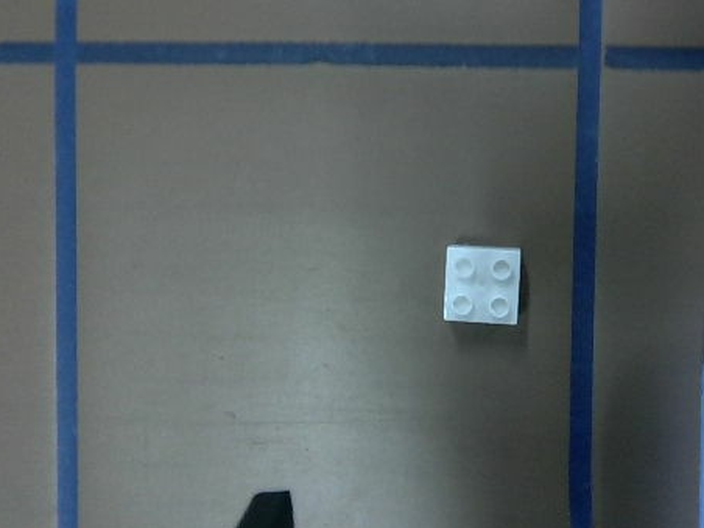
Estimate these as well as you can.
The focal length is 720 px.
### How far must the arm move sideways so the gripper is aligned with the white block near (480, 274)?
left 0.6 cm

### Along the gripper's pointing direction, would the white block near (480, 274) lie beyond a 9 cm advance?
yes

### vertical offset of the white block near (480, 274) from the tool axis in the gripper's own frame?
up 2.4 cm

